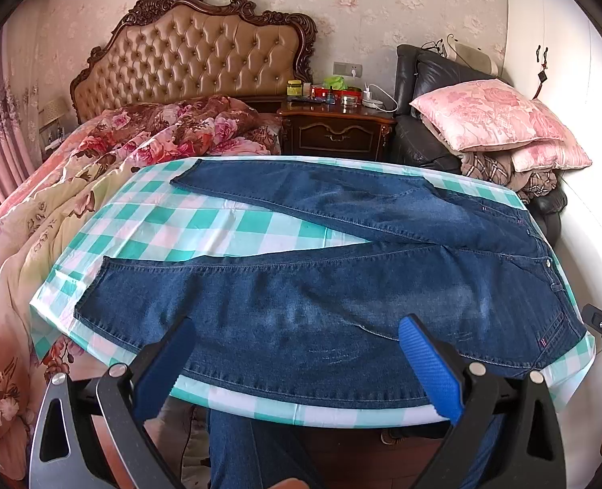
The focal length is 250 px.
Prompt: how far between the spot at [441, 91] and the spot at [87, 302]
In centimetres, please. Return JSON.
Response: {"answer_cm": 136.8}

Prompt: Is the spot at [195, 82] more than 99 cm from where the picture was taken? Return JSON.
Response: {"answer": true}

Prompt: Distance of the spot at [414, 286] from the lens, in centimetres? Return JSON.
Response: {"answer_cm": 33.4}

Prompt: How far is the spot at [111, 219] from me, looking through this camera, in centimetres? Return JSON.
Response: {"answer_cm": 49.5}

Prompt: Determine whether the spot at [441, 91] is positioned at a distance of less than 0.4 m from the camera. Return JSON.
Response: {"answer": false}

